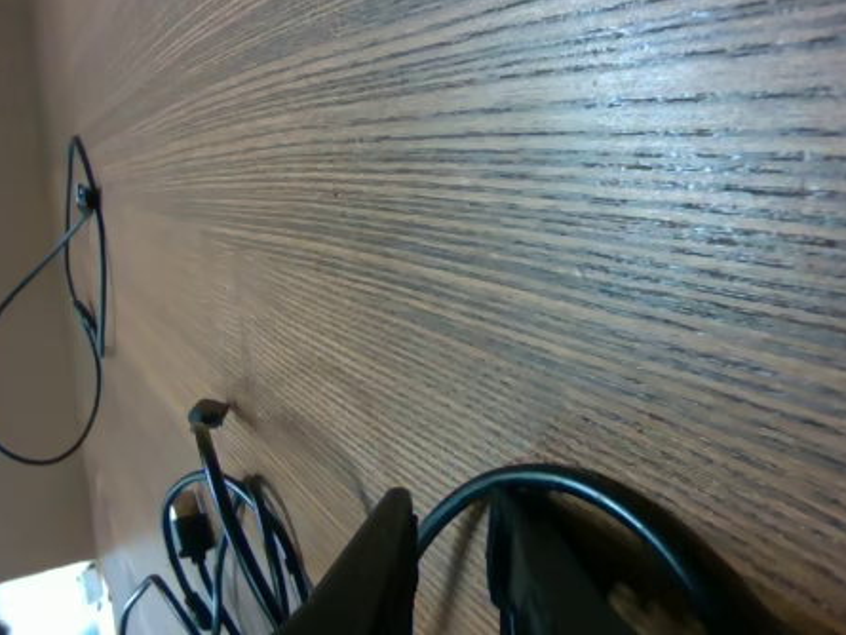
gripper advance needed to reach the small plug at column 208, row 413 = 9.6 cm
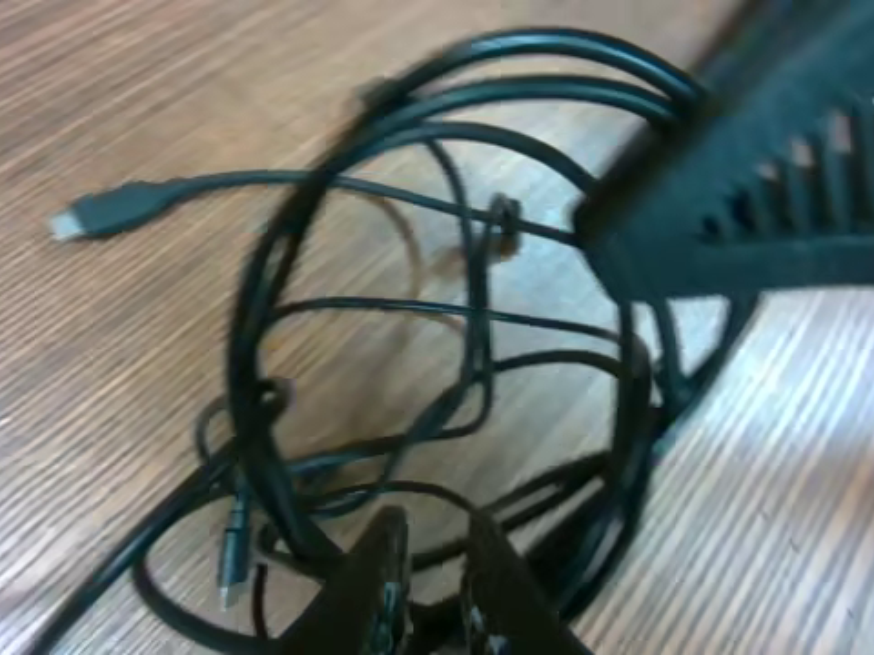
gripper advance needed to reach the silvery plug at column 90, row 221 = 10.2 cm
